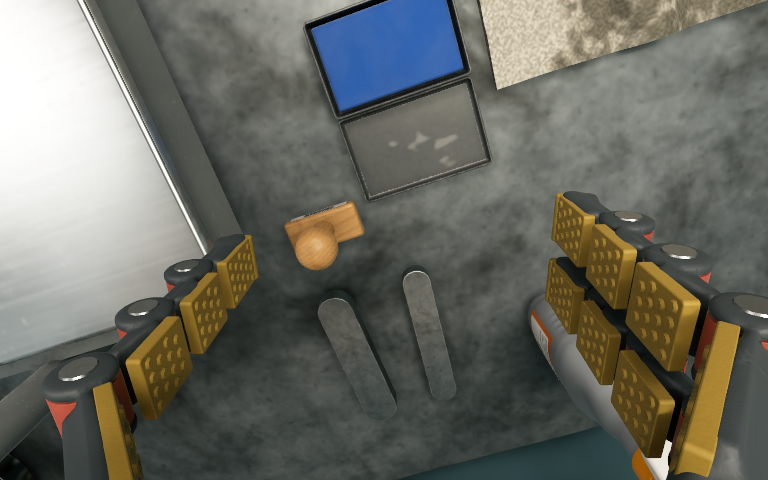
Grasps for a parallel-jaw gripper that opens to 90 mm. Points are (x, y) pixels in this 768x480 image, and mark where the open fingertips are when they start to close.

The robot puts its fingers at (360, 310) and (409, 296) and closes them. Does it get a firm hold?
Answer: No

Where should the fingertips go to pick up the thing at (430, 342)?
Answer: [[405, 337], [453, 326]]

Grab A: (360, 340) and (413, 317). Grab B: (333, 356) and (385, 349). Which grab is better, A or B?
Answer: B

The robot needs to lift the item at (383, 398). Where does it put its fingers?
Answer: [[333, 362], [386, 344]]

